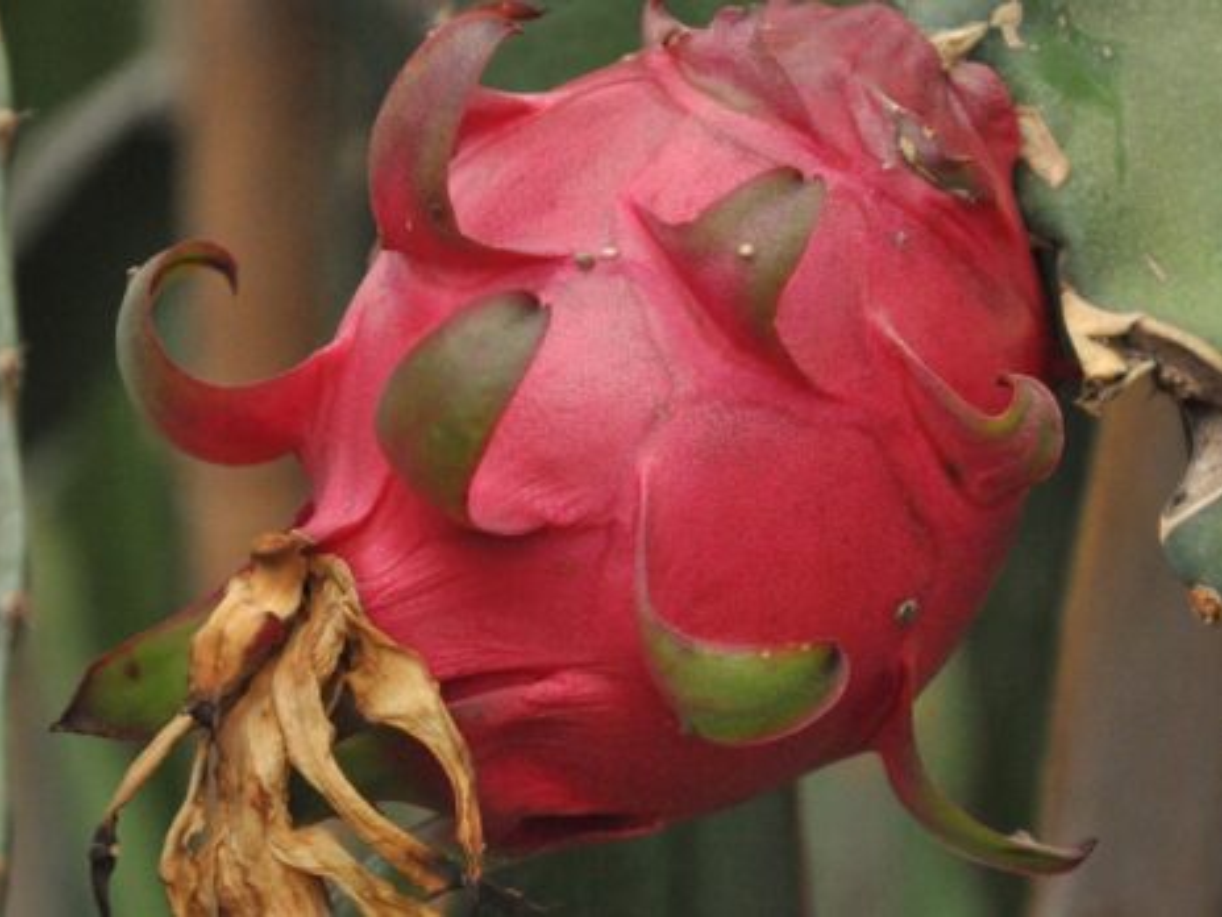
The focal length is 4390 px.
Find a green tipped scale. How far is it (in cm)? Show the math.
Position in the image: (456, 396)
Endpoints: (409, 483), (514, 293)
Apparent size = √((514 − 409)² + (483 − 293)²) = 217 px
True size ≈ 2.7 cm
Depth = focal length × true size ÷ apparent size = 4390 × 2.7 ÷ 217 = 54.6 cm
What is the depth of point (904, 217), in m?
0.588
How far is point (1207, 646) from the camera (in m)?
0.757
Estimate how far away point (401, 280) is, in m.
0.574
